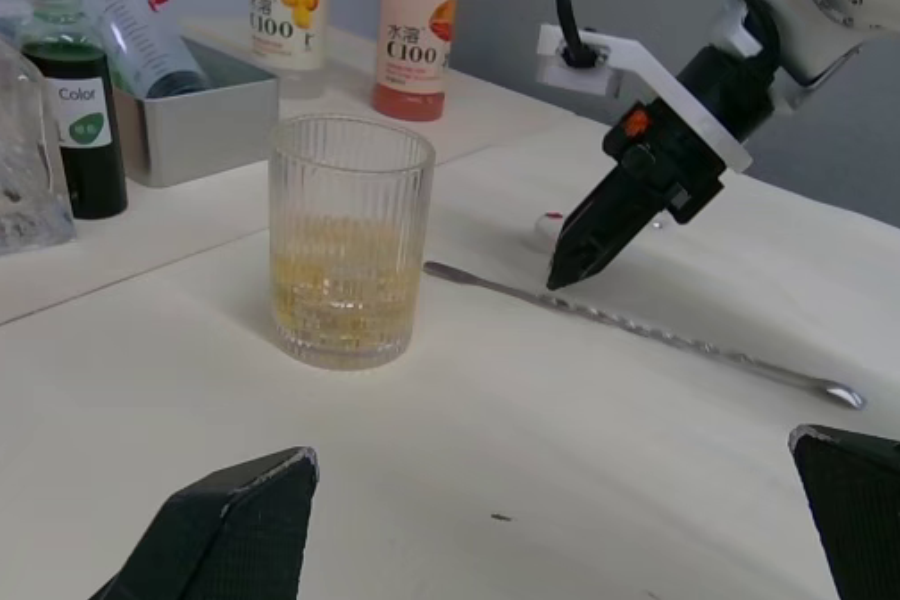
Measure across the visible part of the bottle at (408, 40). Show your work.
Physical size: about 6.1 cm
Opposite edges: (379, 37), (451, 46)
Apparent size = sqrt((451 - 379)^2 + (46 - 37)^2) = 73 px
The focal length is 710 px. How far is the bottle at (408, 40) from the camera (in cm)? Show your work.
Distance from the camera = focal length * physical size / apparent size = 710 * 6.1 / 73 = 59.3 cm
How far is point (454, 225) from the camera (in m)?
0.463
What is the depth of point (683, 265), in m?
0.474
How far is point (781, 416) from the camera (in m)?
0.352
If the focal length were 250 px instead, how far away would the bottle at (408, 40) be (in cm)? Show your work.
Distance from the camera = focal length * physical size / apparent size = 250 * 6.1 / 73 = 20.9 cm
